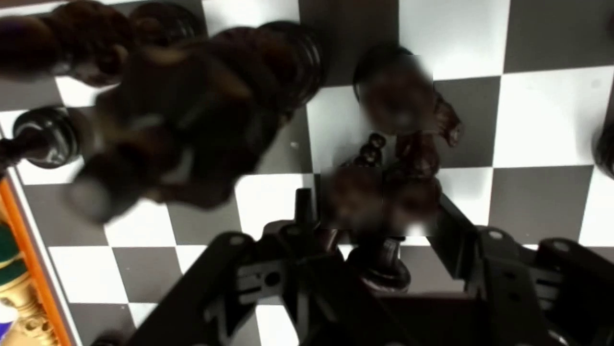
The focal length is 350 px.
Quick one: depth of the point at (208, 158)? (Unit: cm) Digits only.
5.4

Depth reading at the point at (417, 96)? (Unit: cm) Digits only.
11.6

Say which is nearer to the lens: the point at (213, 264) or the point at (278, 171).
point at (213, 264)

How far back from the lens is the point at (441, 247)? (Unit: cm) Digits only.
15.1

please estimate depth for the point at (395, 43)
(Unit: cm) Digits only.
14.3

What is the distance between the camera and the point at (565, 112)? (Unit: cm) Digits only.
14.4

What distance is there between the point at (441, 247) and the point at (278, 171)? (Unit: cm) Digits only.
8.0

